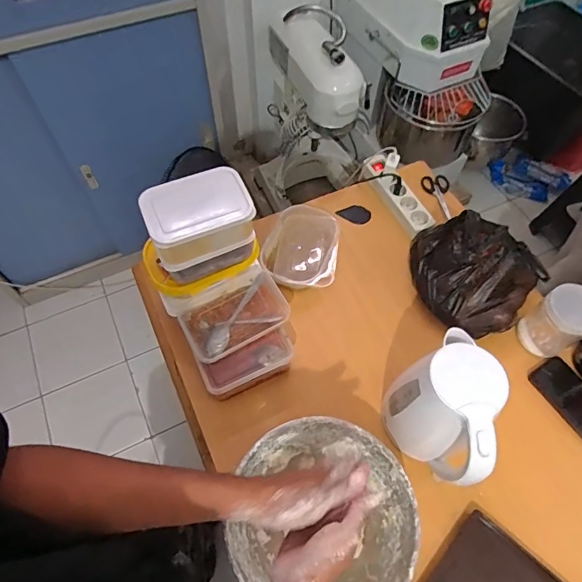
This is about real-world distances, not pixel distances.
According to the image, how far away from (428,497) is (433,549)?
0.239 ft

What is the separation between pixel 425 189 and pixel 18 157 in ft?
3.921

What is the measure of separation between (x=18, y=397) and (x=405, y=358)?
1339 millimetres

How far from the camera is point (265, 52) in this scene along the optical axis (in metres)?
1.537

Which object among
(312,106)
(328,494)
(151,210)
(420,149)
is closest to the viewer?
(328,494)

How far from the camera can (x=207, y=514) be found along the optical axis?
1.388 ft

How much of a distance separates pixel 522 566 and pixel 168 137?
1.444 metres

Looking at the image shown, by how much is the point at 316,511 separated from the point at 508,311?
547 millimetres

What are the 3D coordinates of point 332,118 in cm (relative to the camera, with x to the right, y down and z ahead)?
(12.7, -52.4, 130.8)

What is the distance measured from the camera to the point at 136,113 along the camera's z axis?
1340 millimetres

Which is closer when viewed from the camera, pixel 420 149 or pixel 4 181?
pixel 4 181

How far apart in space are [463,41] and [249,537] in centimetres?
149.9

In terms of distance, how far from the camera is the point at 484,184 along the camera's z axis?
1.934 metres

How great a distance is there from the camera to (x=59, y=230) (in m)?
1.549

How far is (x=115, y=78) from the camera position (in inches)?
47.12

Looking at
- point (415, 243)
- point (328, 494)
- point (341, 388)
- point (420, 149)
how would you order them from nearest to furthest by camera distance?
1. point (328, 494)
2. point (341, 388)
3. point (415, 243)
4. point (420, 149)

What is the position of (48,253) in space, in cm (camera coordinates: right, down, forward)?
(-88.5, -13.9, 157.4)

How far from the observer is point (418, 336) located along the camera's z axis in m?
0.823

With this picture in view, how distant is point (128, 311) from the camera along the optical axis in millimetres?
1654

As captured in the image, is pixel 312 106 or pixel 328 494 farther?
pixel 312 106

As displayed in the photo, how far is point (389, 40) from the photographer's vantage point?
1.420 metres

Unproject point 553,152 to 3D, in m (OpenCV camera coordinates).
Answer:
(1.178, -0.620, 1.933)

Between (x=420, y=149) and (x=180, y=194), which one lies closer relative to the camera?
(x=180, y=194)
